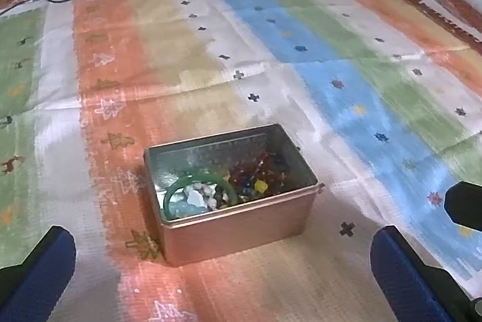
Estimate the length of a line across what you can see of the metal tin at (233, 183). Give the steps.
Physical span ≈ 11.3 cm
Edges: (221, 134), (249, 247)
Apparent span = √((249 - 221)² + (247 - 134)²) = 116 px
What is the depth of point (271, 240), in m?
0.339
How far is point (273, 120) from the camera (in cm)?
47.4
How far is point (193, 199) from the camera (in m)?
0.371
